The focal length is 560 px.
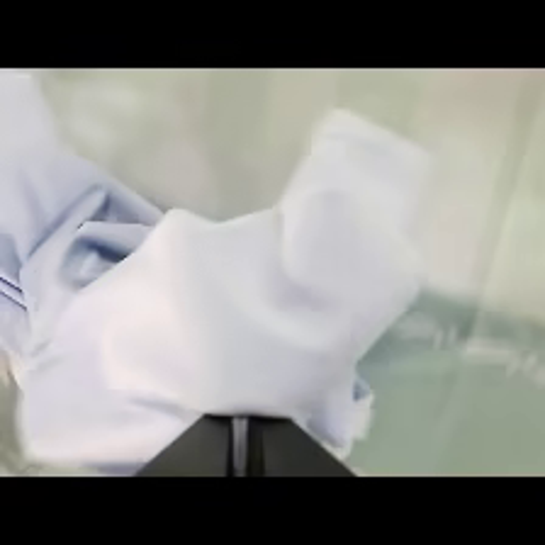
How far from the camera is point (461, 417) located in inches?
10.32

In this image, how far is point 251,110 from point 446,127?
99 mm

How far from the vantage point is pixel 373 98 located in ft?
0.837

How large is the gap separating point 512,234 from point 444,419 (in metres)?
0.092

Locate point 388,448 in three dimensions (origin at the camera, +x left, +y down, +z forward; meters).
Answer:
(-0.077, 0.074, 0.284)

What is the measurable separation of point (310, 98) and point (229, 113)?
1.80 inches

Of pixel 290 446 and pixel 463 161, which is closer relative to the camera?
pixel 290 446

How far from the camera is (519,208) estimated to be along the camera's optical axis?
229mm

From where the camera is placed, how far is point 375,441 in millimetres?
286

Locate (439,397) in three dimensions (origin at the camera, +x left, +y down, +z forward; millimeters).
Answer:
(-96, 45, 266)

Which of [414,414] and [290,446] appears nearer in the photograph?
[290,446]

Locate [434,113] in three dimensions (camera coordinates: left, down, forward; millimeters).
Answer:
(-85, -82, 241)

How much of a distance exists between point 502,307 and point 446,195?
5.4cm

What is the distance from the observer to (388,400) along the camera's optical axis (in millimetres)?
279

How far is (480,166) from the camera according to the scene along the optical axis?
0.234 meters

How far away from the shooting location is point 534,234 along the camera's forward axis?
22.8 cm

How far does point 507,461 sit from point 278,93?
0.206 meters

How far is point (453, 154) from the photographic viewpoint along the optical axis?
239 mm

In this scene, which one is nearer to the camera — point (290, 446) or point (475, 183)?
point (290, 446)

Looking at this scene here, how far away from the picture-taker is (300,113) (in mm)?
275

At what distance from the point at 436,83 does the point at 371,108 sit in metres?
0.030
